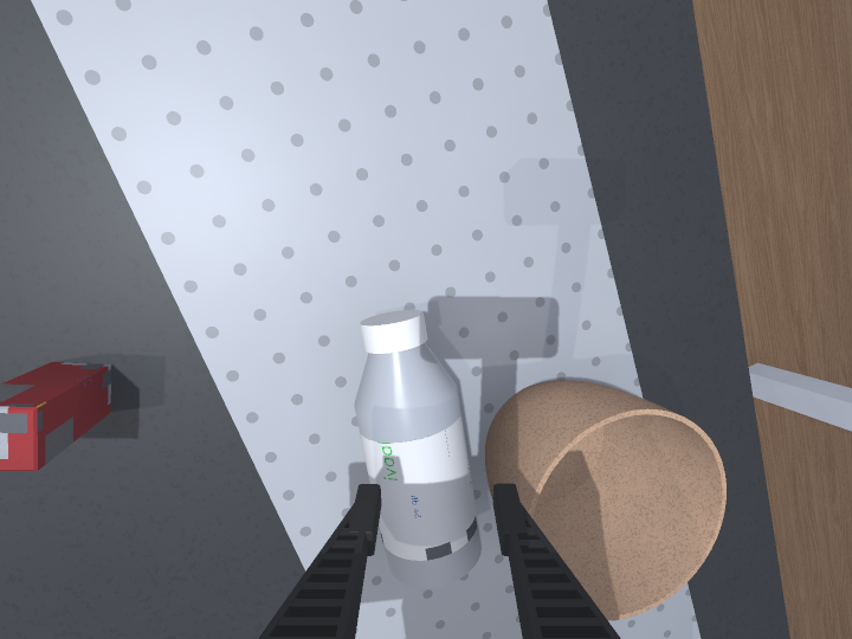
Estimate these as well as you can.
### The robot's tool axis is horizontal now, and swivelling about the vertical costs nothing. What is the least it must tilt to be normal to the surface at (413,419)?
86°

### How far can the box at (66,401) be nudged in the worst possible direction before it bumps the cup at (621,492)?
0.18 m

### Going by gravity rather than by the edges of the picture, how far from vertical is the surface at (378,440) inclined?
43°

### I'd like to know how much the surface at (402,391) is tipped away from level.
28°

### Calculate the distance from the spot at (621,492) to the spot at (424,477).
0.13 m

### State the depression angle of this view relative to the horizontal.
74°

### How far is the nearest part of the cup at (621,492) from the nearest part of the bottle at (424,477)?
0.01 m

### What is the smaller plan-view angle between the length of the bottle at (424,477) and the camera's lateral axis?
80°

